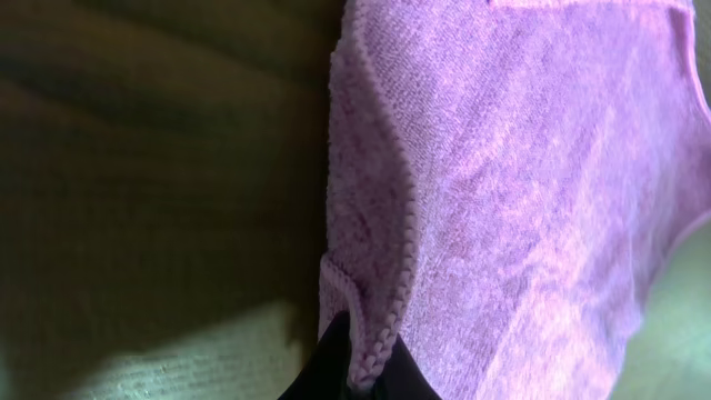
- Tell me how far into the scene point (497, 30) sits, measured from the camera. Measure in cm. A rough figure will do. Return JSON.
- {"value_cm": 13}
- does point (551, 36) sit closer to the lens than point (198, 161) does
Return JSON.
- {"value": false}
- From where this photo was taken, how far away is point (143, 46)? Measure in cm. A rough figure will do. Return JSON.
- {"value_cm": 7}
- Okay, point (272, 236) versus point (393, 338): which one's closer to the camera? Return JSON.
- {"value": "point (393, 338)"}
- Point (34, 122) — depth? Measure in cm. A rough figure will do. Return JSON.
- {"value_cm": 7}
- How far do you reckon point (272, 236) is from point (198, 161)? Measure in cm. A rough figure will do. Return JSON.
- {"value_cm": 3}
- What's the 3D distance point (143, 46) to point (551, 36)? Measure in cm. A rough figure will do. Return JSON.
- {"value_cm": 15}
